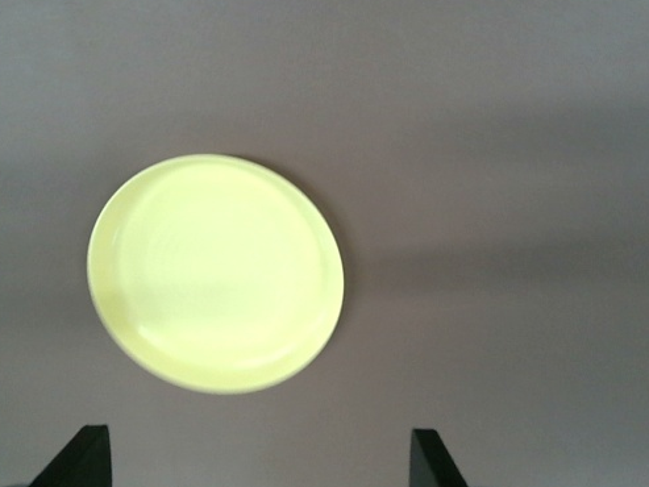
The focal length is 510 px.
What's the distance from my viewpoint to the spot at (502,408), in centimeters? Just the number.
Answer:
40.9
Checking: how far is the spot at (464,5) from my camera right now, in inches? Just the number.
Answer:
12.2
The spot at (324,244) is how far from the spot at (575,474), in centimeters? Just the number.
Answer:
29.5
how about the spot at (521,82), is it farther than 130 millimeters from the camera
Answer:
Yes
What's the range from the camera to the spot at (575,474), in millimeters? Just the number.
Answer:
429
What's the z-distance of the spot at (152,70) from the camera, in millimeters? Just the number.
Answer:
324
